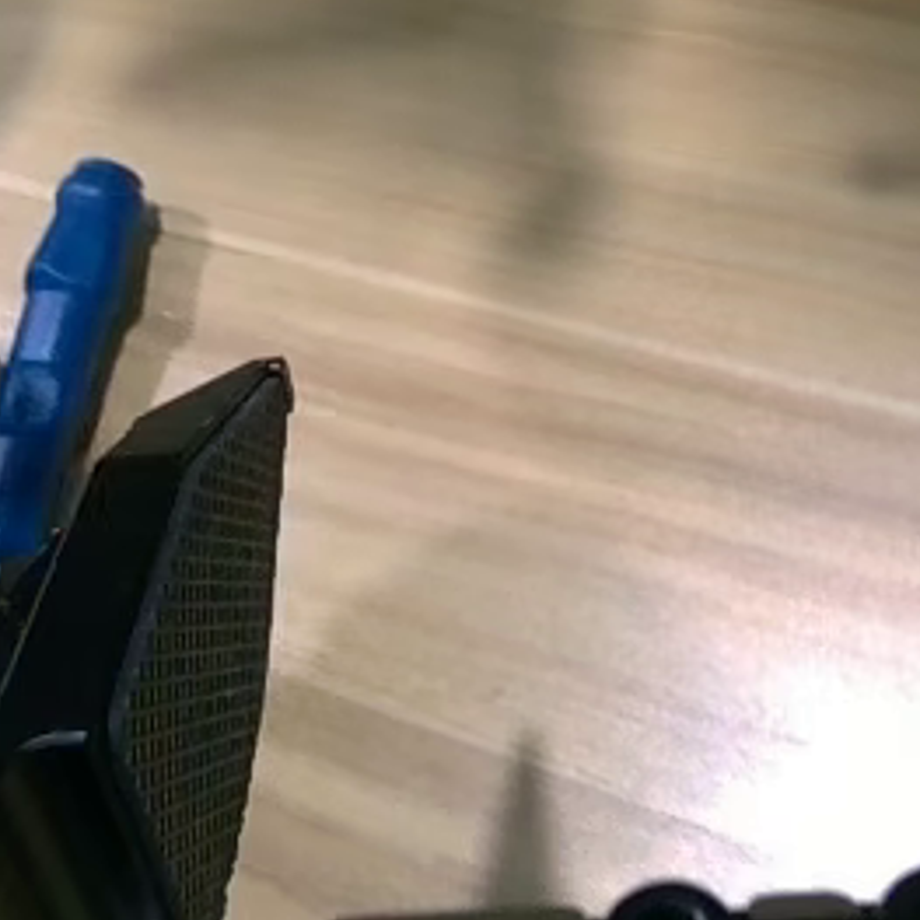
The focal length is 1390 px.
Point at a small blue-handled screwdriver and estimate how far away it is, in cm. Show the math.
Pixel: (82, 260)
Edge pixels: (8, 359), (95, 385)
Size in pixels = sqrt((95 - 8)^2 + (385 - 359)^2) = 91 px
True size ≈ 1.6 cm
Distance from the camera = focal length * true size / size in pixels = 1390 * 1.6 / 91 = 24.4 cm
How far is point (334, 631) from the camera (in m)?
0.218
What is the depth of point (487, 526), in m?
0.223
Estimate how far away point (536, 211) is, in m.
0.254
